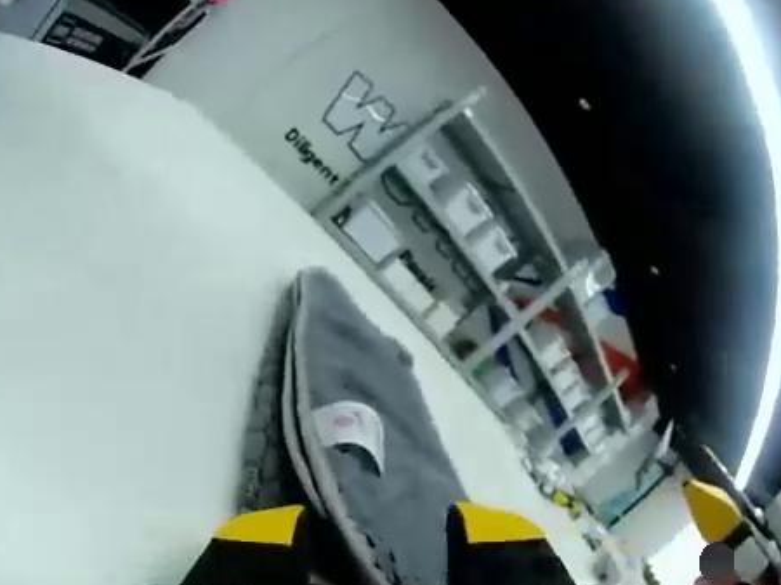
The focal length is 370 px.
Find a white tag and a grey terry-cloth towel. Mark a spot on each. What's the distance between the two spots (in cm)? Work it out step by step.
White tag: at (344, 424), depth: about 16.4 cm
Grey terry-cloth towel: at (379, 493), depth: about 15.7 cm
Gap in the image plane: about 3.5 cm
Depth gap = 16.4 - 15.7 = 0.7 cm
Total distance = sqrt(gap in the image plane^2 + depth gap^2) = sqrt(3.5^2 + 0.7^2) = 3.6 cm
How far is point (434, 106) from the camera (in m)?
2.40
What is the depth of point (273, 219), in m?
0.56
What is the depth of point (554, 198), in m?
2.95
